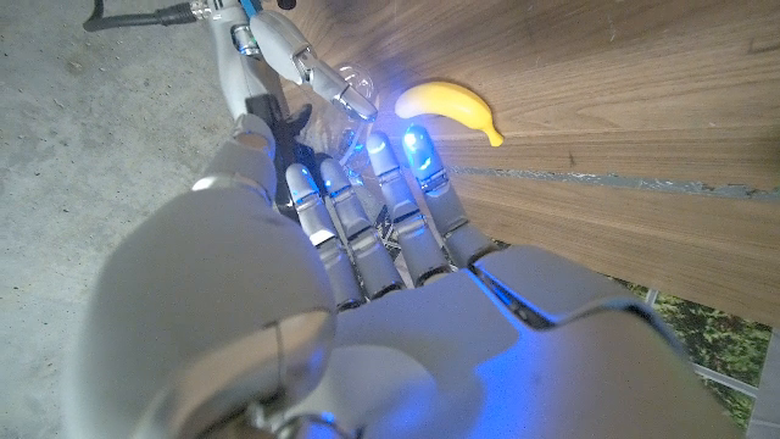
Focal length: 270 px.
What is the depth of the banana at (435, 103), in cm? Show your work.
Real size ≈ 12.6 cm
Opposite edges: (403, 93), (491, 120)
Size in pixels = √((491 − 403)² + (120 − 93)²) = 92 px
Distance = focal length × real size ÷ size in pixels = 270 × 12.6 ÷ 92 = 37.0 cm
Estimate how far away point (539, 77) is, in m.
0.269
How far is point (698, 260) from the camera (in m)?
0.337
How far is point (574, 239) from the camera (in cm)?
46.4
